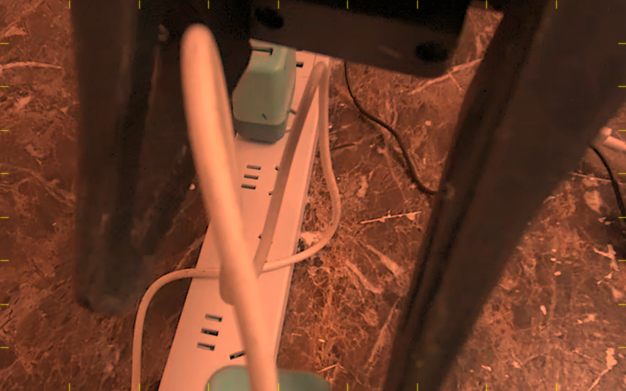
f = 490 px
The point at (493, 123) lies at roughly 7.1 centimetres from the camera.
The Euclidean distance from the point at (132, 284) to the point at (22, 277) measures 19.6 centimetres.
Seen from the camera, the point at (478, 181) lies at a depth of 7.1 centimetres.
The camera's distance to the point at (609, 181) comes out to 31.7 centimetres.
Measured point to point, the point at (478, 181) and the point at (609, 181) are 28.8 centimetres apart.
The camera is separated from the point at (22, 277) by 24.3 centimetres.
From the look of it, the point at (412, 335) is 7.7 centimetres from the camera.
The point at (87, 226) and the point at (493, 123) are 6.3 centimetres apart.
